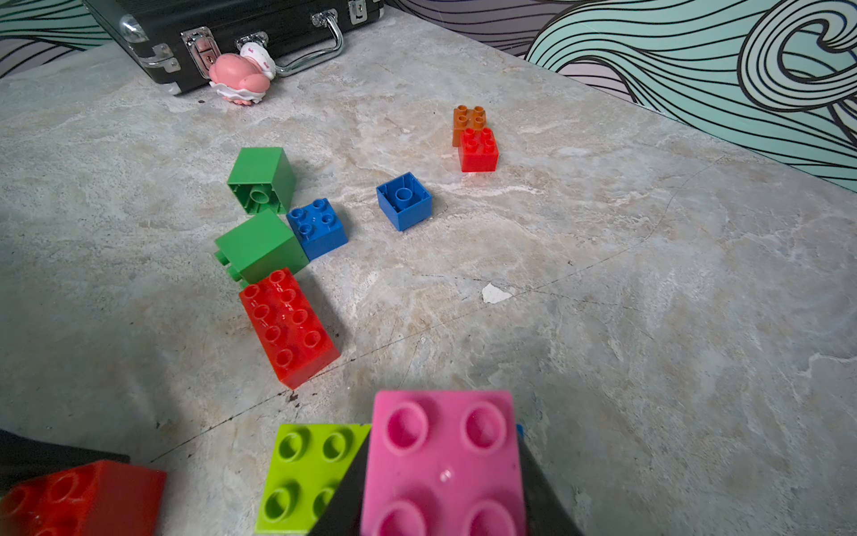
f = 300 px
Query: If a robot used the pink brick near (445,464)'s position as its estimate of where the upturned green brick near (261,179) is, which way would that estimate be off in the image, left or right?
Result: right
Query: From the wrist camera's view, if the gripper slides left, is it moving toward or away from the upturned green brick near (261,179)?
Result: toward
